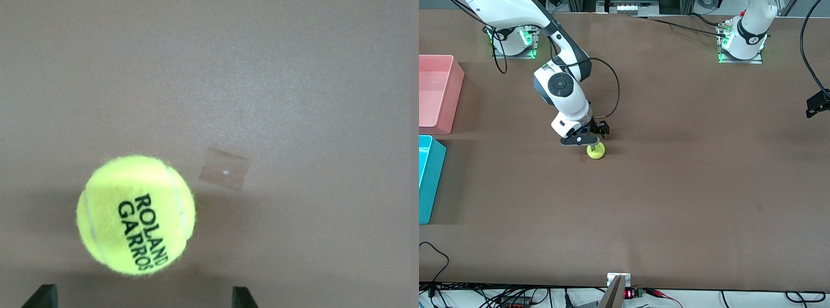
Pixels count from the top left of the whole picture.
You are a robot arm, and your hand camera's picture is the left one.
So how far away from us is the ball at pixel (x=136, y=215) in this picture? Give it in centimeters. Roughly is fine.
Approximately 15cm.
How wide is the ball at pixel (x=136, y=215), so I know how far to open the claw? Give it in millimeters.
Approximately 61mm.
